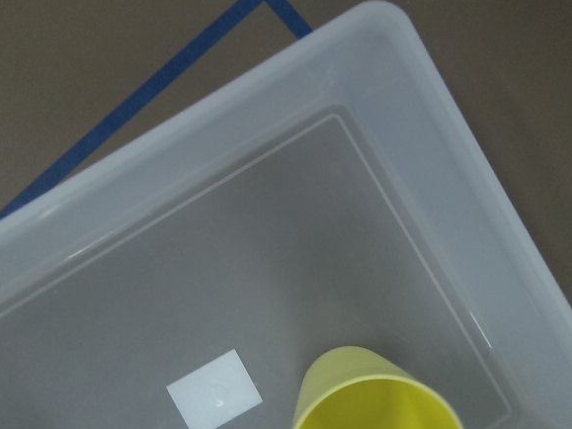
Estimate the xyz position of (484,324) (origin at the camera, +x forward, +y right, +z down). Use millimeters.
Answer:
(268, 117, 65)

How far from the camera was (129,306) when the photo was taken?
26.7 cm

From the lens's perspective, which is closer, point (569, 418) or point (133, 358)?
point (569, 418)

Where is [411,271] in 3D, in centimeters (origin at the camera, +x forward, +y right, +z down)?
(27.1, 7.5, 3.4)

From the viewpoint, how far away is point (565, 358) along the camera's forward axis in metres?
0.190

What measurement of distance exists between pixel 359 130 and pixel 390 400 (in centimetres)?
15.8

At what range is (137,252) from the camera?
0.267 meters

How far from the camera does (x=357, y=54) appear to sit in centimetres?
20.3

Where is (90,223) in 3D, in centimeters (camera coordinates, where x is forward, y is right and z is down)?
(22.6, -9.5, 0.5)

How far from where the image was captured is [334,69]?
0.688 feet

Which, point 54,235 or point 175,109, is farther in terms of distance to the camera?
point 175,109

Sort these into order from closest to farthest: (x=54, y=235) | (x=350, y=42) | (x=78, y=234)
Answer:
1. (x=350, y=42)
2. (x=54, y=235)
3. (x=78, y=234)

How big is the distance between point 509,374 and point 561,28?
21.1cm

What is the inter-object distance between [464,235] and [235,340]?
0.462 ft

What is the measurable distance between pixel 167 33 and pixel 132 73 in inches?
1.21

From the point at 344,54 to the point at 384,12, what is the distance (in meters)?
0.029

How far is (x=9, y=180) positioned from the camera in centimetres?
26.8

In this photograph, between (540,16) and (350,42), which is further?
(540,16)

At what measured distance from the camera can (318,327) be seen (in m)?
0.270

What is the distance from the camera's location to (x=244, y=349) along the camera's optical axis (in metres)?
0.269

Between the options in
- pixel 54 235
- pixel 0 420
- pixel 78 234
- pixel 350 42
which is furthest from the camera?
pixel 0 420

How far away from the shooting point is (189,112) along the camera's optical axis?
16.7 centimetres

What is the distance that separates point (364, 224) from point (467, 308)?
0.263 feet
